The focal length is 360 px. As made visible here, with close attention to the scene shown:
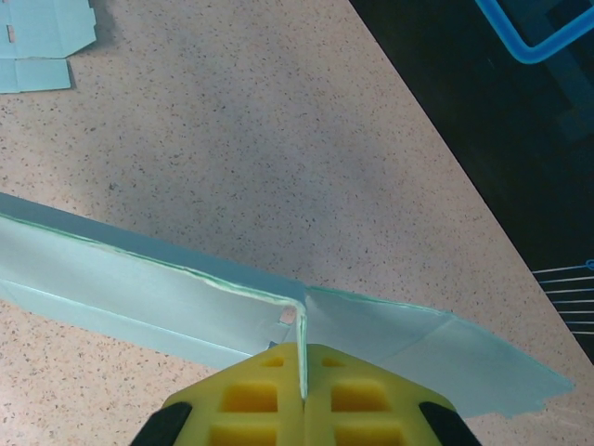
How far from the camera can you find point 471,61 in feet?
1.473

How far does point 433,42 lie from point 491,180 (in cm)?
20.6

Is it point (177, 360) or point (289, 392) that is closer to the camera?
point (289, 392)

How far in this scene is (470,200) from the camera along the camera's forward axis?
0.532m

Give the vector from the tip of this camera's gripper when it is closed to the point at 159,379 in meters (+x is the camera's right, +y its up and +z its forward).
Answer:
(-0.134, -0.111, 0.250)

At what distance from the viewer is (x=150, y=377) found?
0.341m

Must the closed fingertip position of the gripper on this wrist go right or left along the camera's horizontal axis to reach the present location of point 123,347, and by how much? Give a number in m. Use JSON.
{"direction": "left", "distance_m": 0.165}

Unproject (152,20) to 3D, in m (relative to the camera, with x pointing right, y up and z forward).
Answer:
(-0.170, 0.240, 0.420)

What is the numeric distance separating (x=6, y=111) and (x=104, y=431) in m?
0.313

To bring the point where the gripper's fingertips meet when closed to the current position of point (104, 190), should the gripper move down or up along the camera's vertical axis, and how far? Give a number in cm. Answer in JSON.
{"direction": "up", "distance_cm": 7.1}

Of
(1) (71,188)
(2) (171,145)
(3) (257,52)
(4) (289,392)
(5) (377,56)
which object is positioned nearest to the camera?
(4) (289,392)

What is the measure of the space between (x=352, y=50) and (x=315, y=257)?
306 millimetres

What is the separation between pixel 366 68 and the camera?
0.517 meters

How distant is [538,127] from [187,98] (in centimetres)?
41.6

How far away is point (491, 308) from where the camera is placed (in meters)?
0.503

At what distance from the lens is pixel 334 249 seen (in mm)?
438

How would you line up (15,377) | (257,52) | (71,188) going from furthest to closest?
(257,52), (71,188), (15,377)

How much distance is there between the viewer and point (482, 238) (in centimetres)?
52.5

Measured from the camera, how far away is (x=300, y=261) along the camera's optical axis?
0.419 metres

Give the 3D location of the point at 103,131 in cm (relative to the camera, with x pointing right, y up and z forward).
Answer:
(-20.2, 9.9, 37.4)

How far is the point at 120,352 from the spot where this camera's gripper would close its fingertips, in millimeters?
308

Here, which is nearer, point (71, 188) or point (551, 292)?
point (71, 188)

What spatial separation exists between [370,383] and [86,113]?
40.9 cm

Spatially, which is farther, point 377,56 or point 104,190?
point 377,56

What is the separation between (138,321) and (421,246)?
1.269 feet

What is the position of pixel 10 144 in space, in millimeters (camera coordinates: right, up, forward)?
(-274, 78, 342)

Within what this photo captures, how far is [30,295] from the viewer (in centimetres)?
20.1
